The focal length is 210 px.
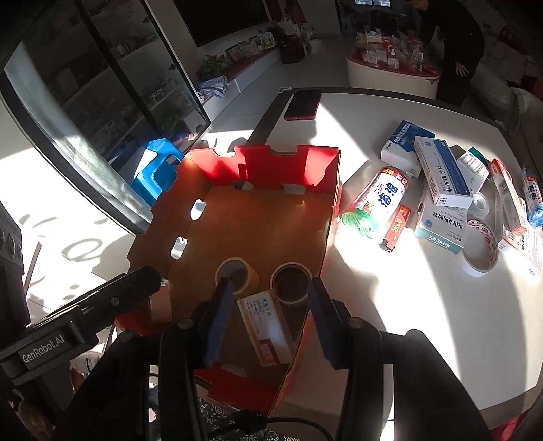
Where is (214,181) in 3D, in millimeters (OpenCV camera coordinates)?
(-107, -99, 392)

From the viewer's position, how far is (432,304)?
0.620 feet

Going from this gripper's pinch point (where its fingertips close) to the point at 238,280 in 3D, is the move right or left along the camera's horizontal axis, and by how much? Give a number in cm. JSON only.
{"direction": "left", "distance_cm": 4.2}

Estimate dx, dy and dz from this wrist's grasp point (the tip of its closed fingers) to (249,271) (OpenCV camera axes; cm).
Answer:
(-2.5, 1.2, 12.9)

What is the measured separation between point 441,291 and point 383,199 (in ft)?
0.47

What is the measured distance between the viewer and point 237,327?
26.0 cm

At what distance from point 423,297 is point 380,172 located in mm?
182

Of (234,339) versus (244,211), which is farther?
(244,211)

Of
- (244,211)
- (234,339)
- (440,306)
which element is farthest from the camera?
(244,211)

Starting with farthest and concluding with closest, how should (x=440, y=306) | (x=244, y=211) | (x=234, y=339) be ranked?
1. (x=244, y=211)
2. (x=234, y=339)
3. (x=440, y=306)

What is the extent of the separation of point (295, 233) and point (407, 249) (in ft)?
0.52

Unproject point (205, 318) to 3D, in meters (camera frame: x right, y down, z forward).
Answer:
(-0.028, 0.039, 0.086)

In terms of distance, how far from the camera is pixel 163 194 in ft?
1.03

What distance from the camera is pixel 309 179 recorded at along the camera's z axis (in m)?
0.31

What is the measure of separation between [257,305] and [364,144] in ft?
1.11

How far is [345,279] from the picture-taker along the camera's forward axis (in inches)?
9.63

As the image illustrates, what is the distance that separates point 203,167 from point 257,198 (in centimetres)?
12.1

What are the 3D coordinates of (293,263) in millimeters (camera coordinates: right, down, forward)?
(27, 36, 240)

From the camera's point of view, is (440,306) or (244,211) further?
(244,211)

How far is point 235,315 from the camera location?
26.8 centimetres

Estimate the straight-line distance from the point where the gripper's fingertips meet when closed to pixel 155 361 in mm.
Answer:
81

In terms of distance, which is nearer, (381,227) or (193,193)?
(381,227)

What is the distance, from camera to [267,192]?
357mm

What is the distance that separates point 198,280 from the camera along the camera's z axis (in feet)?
1.03

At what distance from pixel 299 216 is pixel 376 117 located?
309mm

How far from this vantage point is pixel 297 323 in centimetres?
23.8

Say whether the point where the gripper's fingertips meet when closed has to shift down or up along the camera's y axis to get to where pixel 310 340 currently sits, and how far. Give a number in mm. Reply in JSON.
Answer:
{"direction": "down", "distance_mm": 87}
